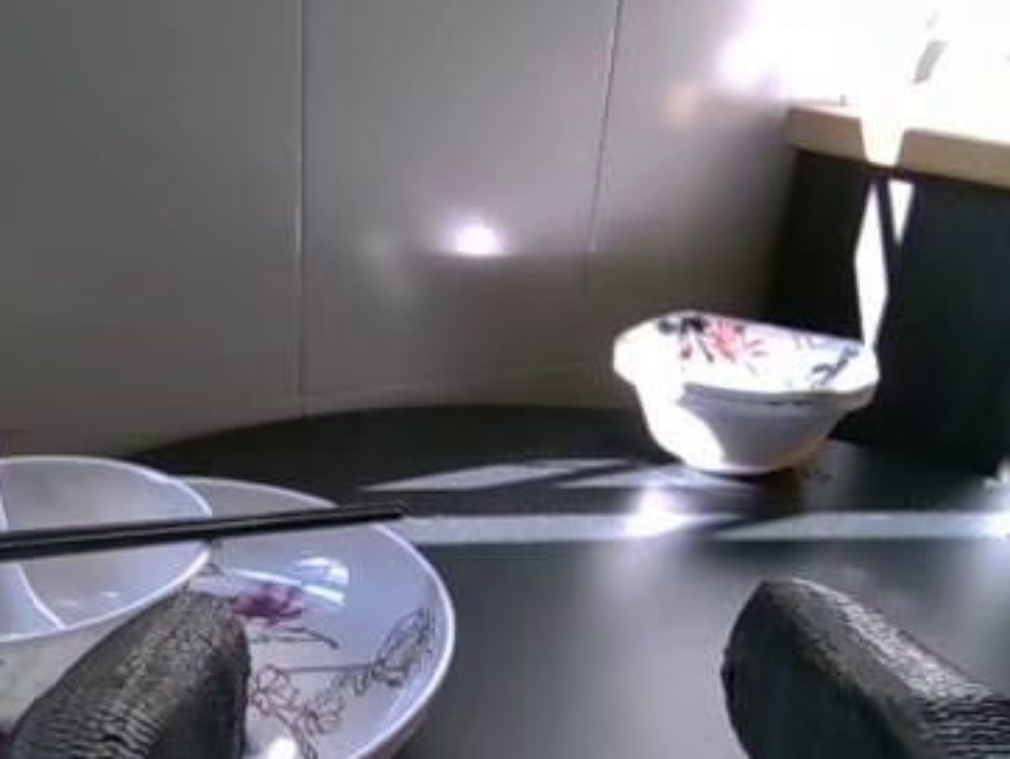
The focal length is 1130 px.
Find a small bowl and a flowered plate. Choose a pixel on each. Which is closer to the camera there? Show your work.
Small bowl: at (740, 397), depth ≈ 55.4 cm
Flowered plate: at (344, 606), depth ≈ 40.8 cm
Compare the depths: 40.8 < 55.4
Closer: flowered plate
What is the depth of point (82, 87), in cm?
52.5
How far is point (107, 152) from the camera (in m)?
0.542
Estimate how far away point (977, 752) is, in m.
0.069
